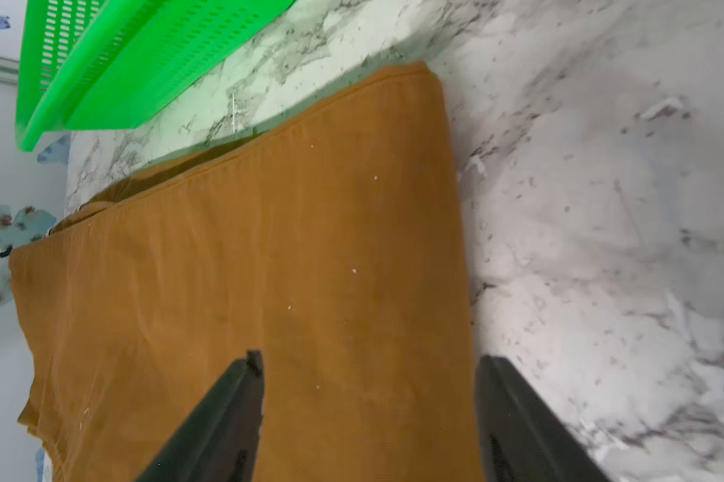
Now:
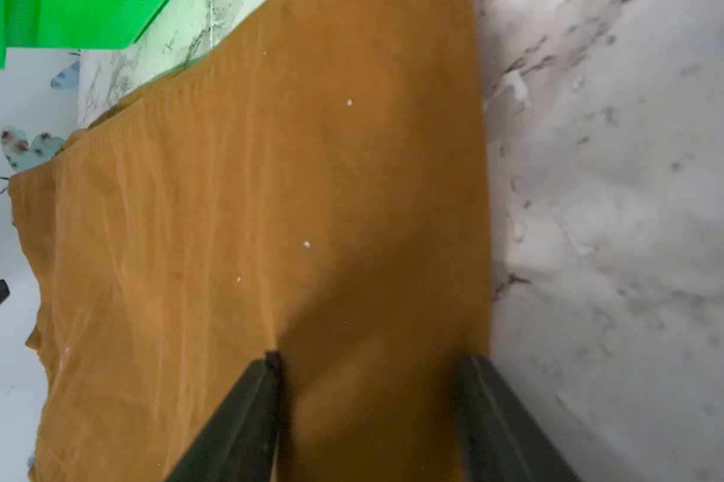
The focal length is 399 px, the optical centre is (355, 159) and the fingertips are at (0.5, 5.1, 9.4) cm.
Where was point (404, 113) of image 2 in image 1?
[412, 183]
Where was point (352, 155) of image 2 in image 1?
[380, 211]
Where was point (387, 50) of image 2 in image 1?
[399, 145]
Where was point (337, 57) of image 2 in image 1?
[366, 149]
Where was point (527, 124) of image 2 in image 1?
[486, 187]
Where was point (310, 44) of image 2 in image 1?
[346, 141]
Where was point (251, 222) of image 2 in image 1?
[303, 263]
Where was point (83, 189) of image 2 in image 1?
[108, 255]
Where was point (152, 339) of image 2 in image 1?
[194, 378]
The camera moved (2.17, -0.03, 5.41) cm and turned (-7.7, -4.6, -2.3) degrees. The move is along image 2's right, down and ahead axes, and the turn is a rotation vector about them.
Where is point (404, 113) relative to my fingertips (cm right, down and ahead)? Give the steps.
Match in image 1: (412, 183)
Lens distortion: small
Corrected for the turn = (412, 183) rotated by (7.7, 4.6, 2.3) degrees = (445, 132)
Shift in x = 445 - 404 = 41 px
Pixels from centre = 445 - 355 = 90 px
Depth = (focal length · move right - pixels from centre · move ahead) / shift = (399 · 2.17 - 90 · 5.41) / 41 = (865.83 - 486.9) / 41 = 378.93 / 41 = 9.2 cm
Right of the camera = (x - centre x) · depth / focal length = (404 - 355) · 9.2 / 399 = 1.1 cm
Down from the camera = (y - centre y) · depth / focal length = (113 - 159) · 9.2 / 399 = -1.1 cm
Offset = (right, down, depth) - fingertips = (1.1, -1.1, 9.2) - (0.5, 5.1, 9.4) = (0.6, -6.2, -0.2) cm
Would closing now pinch that exact spot? no
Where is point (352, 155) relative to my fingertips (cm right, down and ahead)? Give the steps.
Match in image 1: (380, 211)
Lens distortion: small
Corrected for the turn = (380, 211) rotated by (7.7, 4.6, 2.3) degrees = (411, 159)
Shift in x = 411 - 352 = 59 px
Pixels from centre = 411 - 355 = 56 px
Depth = (focal length · move right - pixels from centre · move ahead) / shift = (399 · 2.17 - 56 · 5.41) / 59 = (865.83 - 302.96) / 59 = 562.87 / 59 = 9.5 cm
Right of the camera = (x - centre x) · depth / focal length = (352 - 355) · 9.5 / 399 = -0.1 cm
Down from the camera = (y - centre y) · depth / focal length = (155 - 159) · 9.5 / 399 = -0.1 cm
Offset = (right, down, depth) - fingertips = (-0.1, -0.1, 9.5) - (0.5, 5.1, 9.4) = (-0.6, -5.2, 0.1) cm
Would closing now pinch that exact spot? no
